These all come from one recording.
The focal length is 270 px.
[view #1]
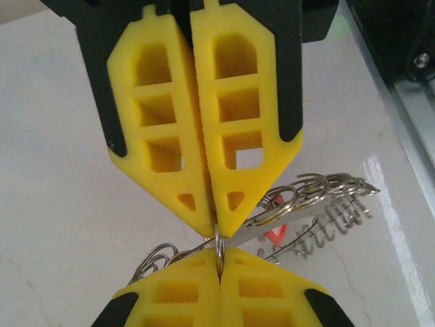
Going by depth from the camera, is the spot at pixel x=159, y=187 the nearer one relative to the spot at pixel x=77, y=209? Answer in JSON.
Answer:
{"result": true}
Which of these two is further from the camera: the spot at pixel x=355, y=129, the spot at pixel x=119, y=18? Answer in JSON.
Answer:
{"result": "spot at pixel x=355, y=129"}
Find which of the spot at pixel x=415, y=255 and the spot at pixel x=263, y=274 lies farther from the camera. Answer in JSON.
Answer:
{"result": "spot at pixel x=415, y=255"}
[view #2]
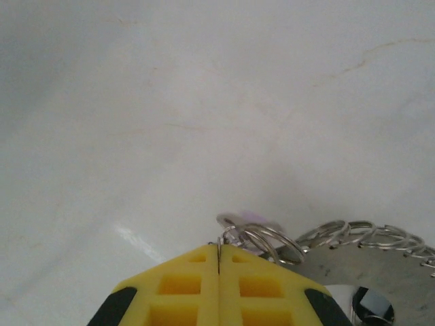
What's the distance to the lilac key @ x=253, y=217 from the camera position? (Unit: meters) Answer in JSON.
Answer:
{"result_m": 0.180}
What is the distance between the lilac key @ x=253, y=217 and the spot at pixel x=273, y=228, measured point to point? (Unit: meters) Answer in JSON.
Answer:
{"result_m": 0.015}
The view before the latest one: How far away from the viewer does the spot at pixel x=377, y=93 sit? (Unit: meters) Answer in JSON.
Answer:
{"result_m": 0.277}
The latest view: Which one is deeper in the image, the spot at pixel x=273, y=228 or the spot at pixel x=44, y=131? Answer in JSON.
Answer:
{"result": "spot at pixel x=44, y=131"}
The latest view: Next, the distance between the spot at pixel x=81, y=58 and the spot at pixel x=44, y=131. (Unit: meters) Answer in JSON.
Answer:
{"result_m": 0.069}
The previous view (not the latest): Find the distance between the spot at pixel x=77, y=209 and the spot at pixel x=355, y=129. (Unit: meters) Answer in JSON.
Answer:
{"result_m": 0.317}
